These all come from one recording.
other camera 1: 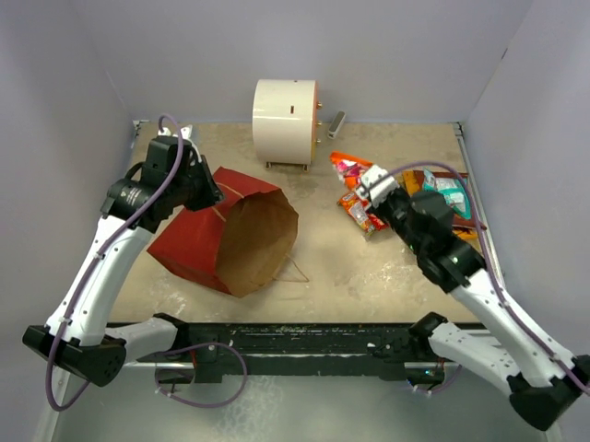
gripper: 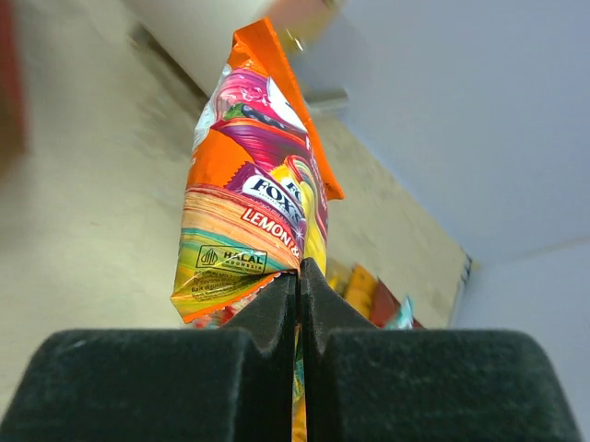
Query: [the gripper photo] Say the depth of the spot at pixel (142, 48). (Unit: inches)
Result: It's about 18.8 inches away.
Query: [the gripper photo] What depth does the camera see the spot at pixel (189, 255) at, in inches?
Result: Looks like 4.7 inches.
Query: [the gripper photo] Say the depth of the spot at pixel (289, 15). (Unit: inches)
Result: Maybe 14.2 inches.
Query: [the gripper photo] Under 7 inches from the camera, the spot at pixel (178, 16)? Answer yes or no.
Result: no
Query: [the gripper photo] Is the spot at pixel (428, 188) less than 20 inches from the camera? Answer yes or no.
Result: no
